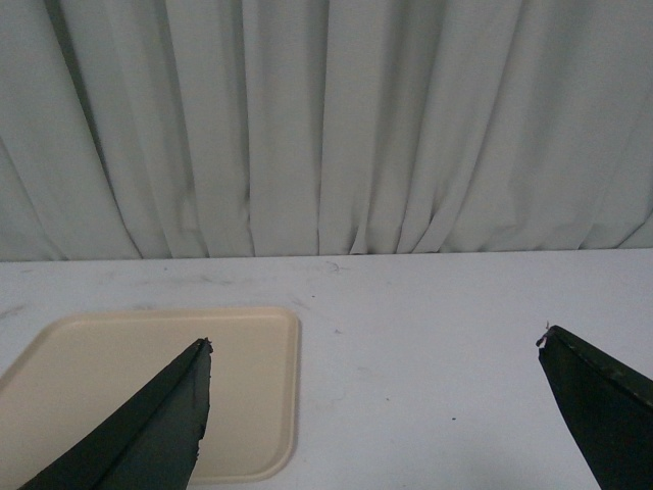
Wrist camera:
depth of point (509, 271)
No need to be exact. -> 0.60 m.
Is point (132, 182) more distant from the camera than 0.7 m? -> No.
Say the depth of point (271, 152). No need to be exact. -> 0.52 m.
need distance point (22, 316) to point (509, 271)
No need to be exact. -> 0.67 m.
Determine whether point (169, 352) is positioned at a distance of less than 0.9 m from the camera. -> Yes.
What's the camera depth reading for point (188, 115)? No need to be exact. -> 0.48 m.
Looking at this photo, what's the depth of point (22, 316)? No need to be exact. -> 0.51 m.
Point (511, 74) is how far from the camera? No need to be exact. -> 0.47 m.
